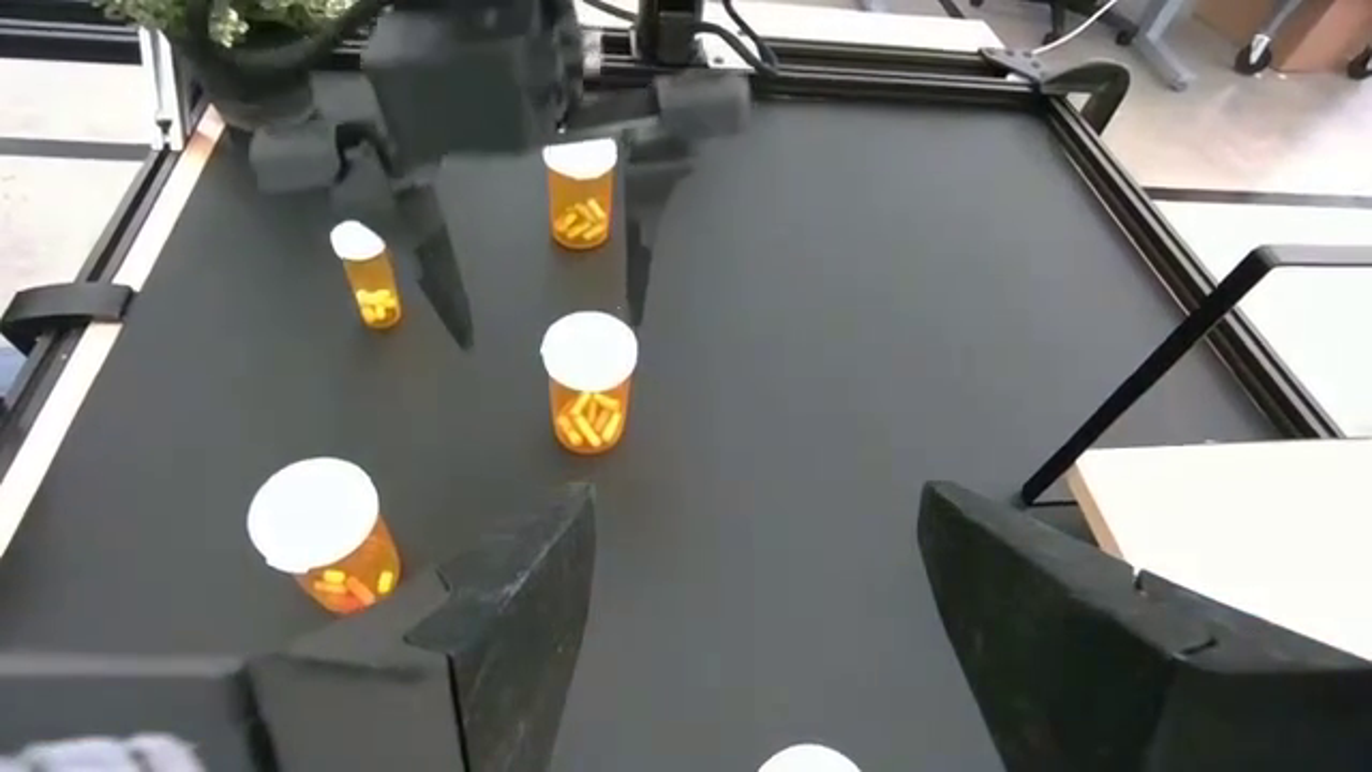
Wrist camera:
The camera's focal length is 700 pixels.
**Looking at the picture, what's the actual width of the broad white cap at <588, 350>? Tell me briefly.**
Something like 45 mm.

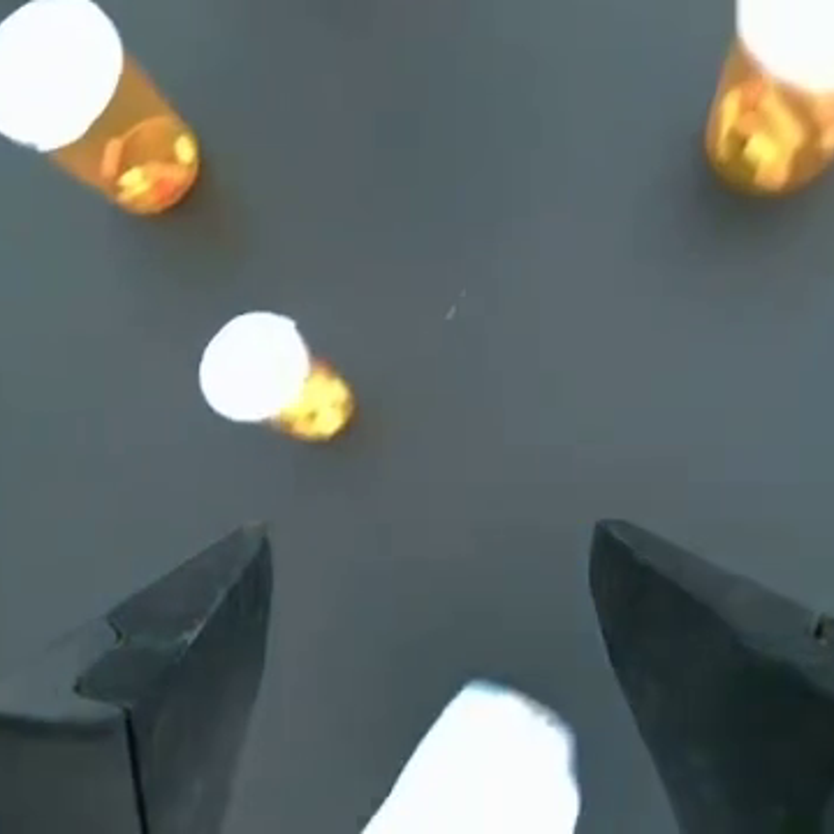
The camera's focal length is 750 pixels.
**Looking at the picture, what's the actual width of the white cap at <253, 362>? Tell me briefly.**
Something like 29 mm.

